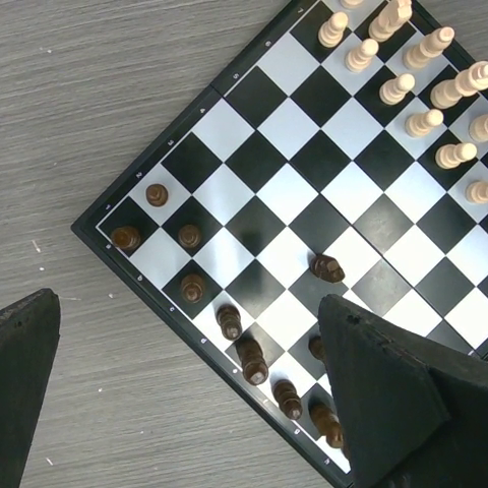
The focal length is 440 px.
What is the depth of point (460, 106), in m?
0.30
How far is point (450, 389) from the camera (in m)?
0.07
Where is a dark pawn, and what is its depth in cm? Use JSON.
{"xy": [286, 395], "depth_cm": 29.6}
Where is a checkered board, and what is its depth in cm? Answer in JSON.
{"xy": [292, 168], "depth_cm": 30.7}
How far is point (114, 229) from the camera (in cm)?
31.1
